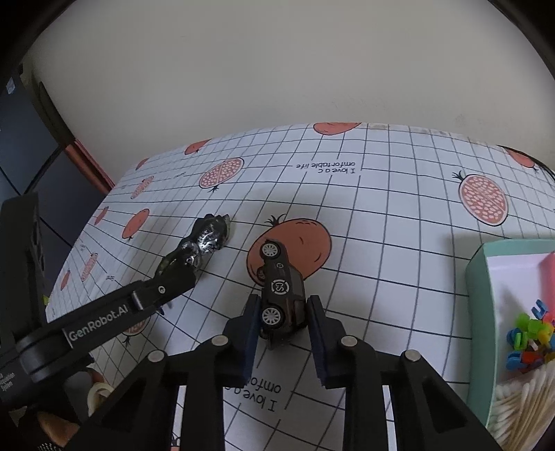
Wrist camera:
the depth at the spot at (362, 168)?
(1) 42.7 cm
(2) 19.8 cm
2
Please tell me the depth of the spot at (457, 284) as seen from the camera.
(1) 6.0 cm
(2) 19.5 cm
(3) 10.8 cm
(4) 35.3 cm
3
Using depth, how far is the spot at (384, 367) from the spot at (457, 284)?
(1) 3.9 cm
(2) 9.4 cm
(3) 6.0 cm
2
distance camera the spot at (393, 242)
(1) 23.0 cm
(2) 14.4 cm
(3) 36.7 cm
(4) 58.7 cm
2
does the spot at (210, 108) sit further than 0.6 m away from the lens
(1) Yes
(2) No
2
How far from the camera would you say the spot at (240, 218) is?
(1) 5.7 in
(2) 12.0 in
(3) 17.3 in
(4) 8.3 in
4
